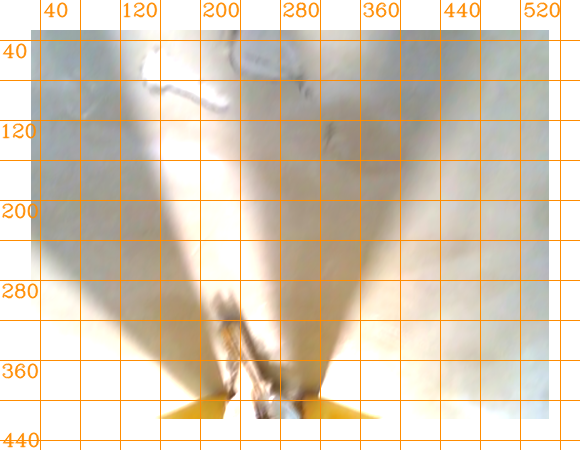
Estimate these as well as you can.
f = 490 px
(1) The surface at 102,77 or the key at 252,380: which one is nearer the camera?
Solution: surface at 102,77
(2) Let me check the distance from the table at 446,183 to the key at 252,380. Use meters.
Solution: 0.046
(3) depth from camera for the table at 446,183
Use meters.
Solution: 0.064
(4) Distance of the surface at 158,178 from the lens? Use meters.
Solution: 0.062
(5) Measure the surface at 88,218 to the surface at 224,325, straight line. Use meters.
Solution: 0.027
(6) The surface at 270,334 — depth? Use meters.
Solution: 0.079
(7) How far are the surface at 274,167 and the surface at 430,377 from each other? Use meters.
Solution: 0.051
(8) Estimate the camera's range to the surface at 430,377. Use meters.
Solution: 0.087
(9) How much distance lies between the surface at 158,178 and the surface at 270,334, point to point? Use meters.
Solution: 0.033
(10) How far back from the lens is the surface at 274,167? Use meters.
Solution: 0.061
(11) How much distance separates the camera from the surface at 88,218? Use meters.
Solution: 0.065
